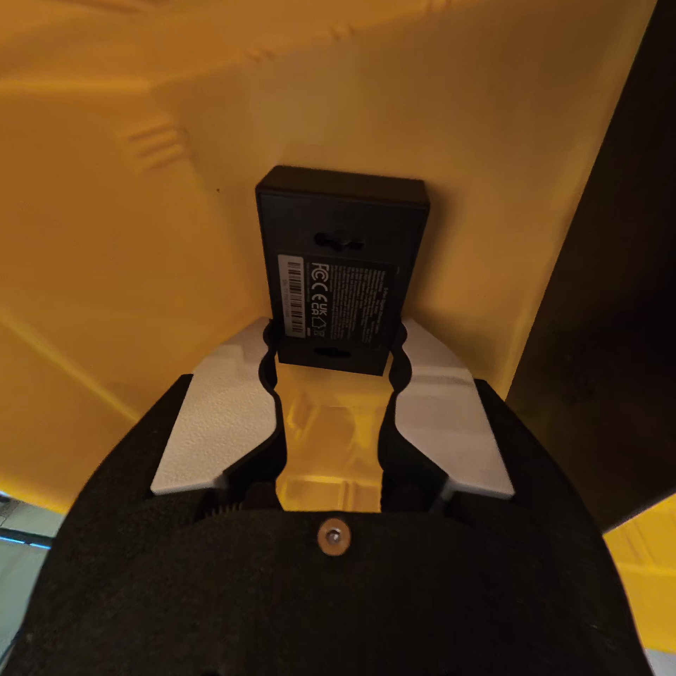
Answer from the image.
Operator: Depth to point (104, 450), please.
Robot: 7.9 centimetres.
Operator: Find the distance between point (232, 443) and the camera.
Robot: 6.9 centimetres.
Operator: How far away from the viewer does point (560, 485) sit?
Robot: 6.2 centimetres.
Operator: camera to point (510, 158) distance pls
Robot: 9.1 centimetres.
